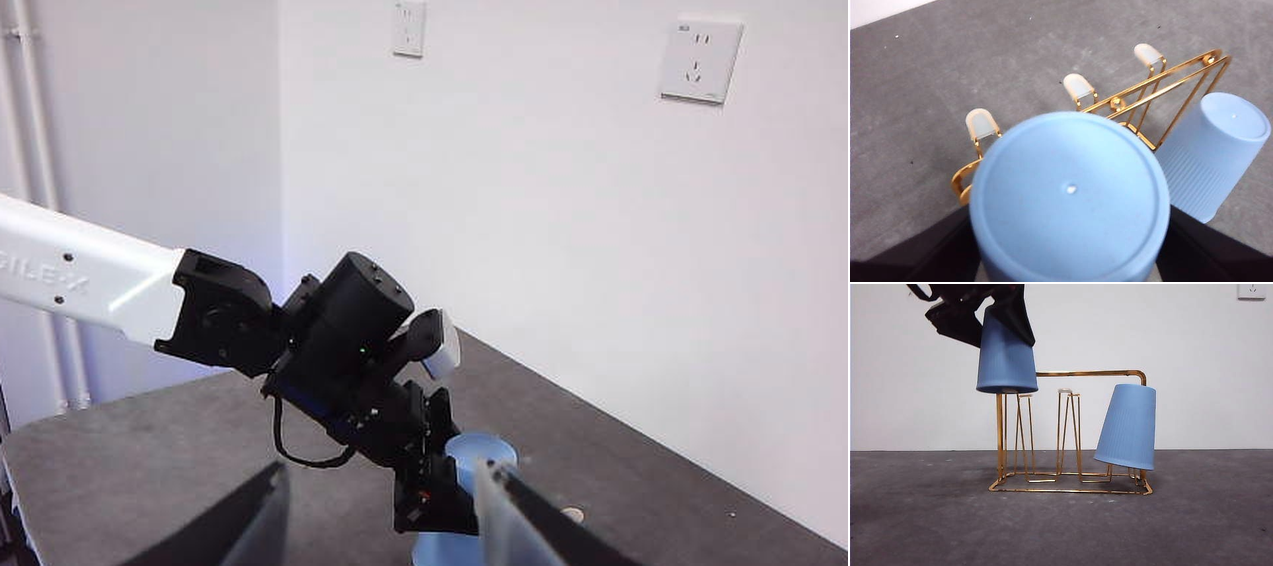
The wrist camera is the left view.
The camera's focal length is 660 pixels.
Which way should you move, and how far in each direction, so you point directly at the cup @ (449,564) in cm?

4.2 right; 27.1 down

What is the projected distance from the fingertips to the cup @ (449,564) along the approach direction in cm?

31.7

